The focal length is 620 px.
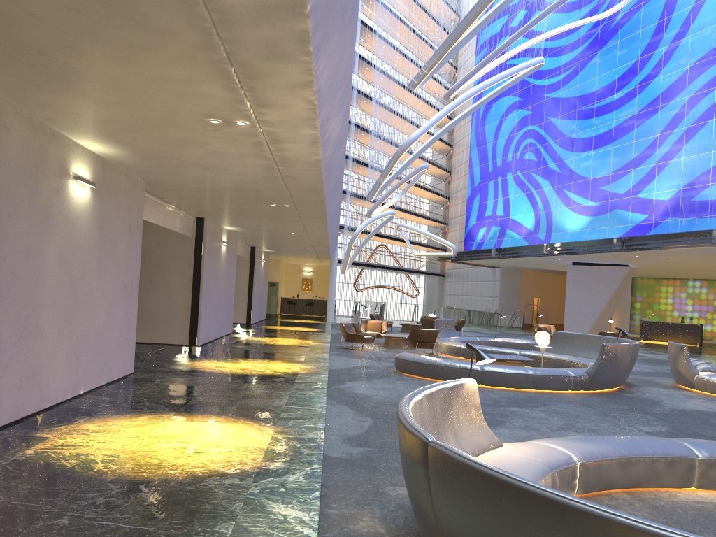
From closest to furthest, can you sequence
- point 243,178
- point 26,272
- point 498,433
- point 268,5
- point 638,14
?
point 268,5 → point 26,272 → point 498,433 → point 243,178 → point 638,14

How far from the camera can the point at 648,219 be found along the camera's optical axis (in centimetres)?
2733

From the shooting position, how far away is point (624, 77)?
29214 mm

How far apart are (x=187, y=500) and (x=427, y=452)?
255cm

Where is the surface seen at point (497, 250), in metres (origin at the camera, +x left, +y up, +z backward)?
(-8.07, 2.26, -35.85)

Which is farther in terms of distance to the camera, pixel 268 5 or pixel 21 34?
pixel 21 34

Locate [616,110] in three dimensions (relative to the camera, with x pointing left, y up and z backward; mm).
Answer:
(-12341, 8543, -29600)

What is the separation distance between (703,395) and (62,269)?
12.1m

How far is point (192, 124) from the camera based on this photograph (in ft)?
22.6

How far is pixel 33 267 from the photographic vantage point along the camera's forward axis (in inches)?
284

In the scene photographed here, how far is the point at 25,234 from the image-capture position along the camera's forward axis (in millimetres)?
6963

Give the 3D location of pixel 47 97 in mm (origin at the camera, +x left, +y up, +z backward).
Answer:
(3107, 1921, -6194)

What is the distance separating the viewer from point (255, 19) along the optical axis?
4096 millimetres

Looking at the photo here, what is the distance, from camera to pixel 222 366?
12882mm

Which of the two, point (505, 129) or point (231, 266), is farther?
point (505, 129)

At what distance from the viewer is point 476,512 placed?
2654mm

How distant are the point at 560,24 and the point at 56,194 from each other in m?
33.2

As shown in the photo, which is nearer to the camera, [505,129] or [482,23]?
[482,23]

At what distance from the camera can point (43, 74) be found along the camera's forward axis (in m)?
5.49

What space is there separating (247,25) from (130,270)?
23.9 ft

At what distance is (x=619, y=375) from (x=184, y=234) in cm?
1064

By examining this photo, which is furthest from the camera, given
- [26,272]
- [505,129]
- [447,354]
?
[505,129]

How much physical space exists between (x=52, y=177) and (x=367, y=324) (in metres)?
14.6
